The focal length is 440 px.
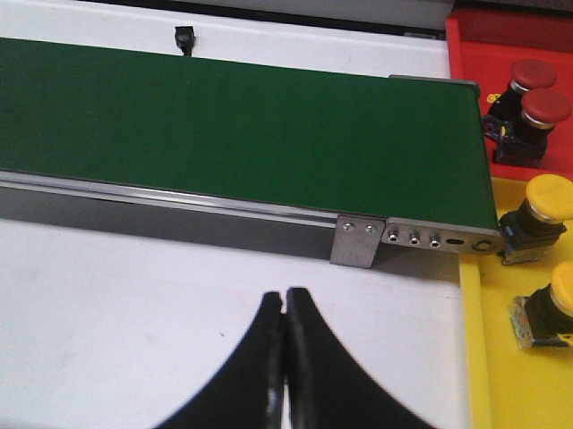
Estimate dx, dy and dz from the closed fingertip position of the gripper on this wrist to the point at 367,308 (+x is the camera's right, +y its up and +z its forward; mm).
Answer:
(59, -48, 221)

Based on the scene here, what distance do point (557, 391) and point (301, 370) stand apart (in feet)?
1.009

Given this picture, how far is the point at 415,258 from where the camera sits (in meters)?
0.363

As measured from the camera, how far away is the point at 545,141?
1.241ft

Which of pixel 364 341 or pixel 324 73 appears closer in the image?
pixel 364 341

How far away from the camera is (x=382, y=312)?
1.104ft

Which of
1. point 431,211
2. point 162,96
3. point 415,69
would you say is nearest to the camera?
point 431,211

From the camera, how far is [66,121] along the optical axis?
0.348 metres

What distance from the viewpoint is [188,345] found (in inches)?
12.65

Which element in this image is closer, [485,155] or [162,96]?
[485,155]

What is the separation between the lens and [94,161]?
32.6 cm

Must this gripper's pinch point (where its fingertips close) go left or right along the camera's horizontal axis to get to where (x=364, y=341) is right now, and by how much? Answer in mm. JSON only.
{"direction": "right", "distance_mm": 55}

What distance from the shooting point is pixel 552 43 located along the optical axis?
20.15 inches

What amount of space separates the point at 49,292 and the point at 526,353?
0.360 meters

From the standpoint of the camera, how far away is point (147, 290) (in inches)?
13.58

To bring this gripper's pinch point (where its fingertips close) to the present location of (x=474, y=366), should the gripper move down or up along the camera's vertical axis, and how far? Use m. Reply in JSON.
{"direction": "down", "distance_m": 0.075}

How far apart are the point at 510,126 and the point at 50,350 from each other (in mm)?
410

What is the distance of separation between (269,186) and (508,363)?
0.212 meters

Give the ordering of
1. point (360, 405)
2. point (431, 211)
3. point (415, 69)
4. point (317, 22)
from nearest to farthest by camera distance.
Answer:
point (360, 405) < point (431, 211) < point (415, 69) < point (317, 22)

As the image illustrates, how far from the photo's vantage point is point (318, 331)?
0.090 m

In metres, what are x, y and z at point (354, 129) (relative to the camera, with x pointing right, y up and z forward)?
(0.051, 0.061, 0.350)

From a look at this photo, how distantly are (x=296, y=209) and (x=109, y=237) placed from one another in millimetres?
171

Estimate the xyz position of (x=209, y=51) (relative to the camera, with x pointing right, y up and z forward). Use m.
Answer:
(-0.094, 0.180, 0.516)

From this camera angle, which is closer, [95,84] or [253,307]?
[253,307]

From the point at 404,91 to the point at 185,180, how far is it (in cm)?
19.9

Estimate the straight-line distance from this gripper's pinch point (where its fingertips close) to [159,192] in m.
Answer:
0.221

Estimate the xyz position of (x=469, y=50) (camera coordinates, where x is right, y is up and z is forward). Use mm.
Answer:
(211, 182, 519)
